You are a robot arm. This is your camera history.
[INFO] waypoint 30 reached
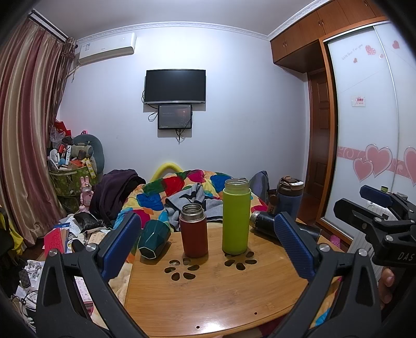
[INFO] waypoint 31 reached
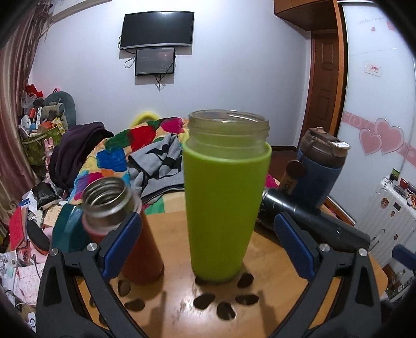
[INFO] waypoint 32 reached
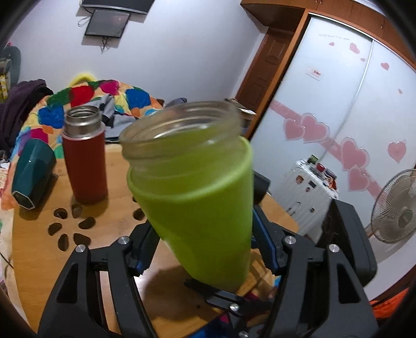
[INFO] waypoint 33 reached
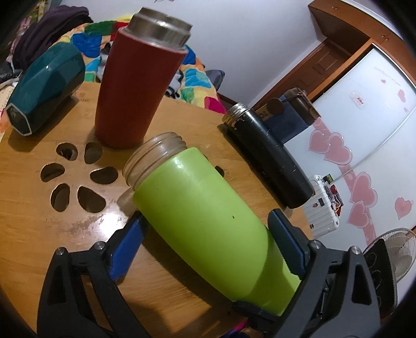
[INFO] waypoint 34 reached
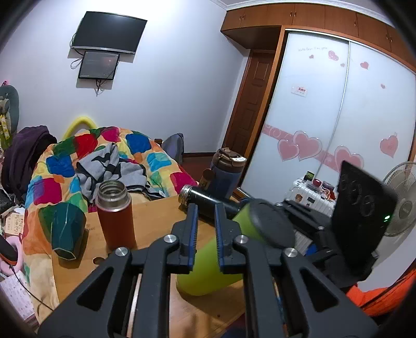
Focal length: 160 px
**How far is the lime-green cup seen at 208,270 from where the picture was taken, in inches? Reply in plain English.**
The lime-green cup seen at 208,270 sits about 5.7 in away.

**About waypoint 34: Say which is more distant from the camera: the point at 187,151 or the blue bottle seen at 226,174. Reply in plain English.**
The point at 187,151 lies farther out.

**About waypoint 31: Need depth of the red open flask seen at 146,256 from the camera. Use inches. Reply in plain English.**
Maybe 5.2 in.

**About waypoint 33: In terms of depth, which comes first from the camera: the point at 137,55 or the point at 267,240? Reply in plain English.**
That's the point at 137,55.

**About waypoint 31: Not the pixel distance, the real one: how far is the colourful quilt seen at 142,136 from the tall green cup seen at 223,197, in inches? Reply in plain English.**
28.5 in

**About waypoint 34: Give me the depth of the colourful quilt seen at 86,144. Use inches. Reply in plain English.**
Its depth is about 25.3 in.

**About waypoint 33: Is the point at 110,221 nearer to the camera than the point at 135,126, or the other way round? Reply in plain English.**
I'd say the point at 110,221.

